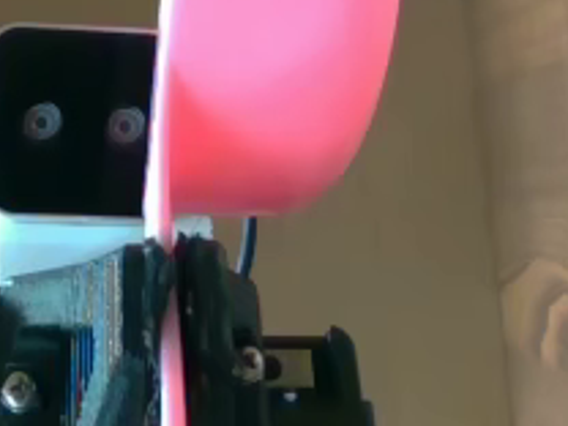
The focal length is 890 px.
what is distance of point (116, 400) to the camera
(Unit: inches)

3.6 inches or so.

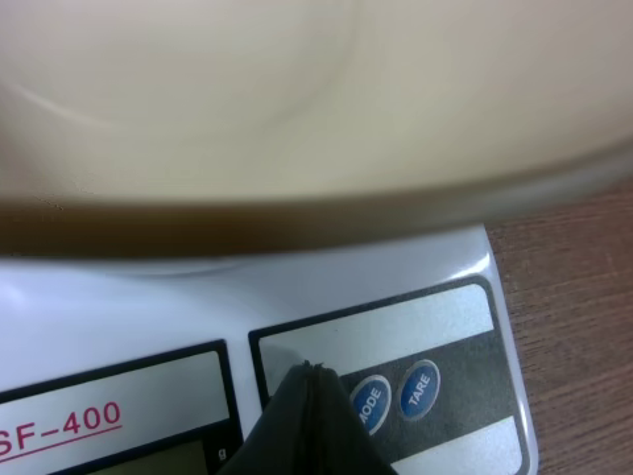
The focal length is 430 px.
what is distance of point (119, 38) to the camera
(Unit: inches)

3.6 inches or so.

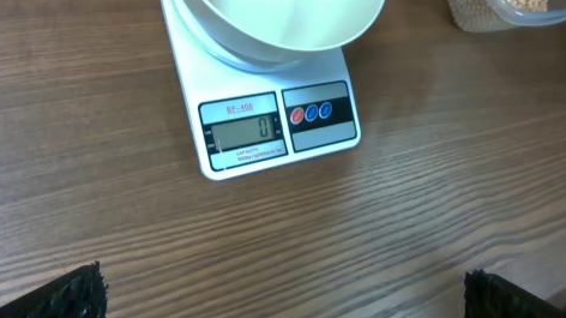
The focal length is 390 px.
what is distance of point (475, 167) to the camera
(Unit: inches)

16.9 inches or so.

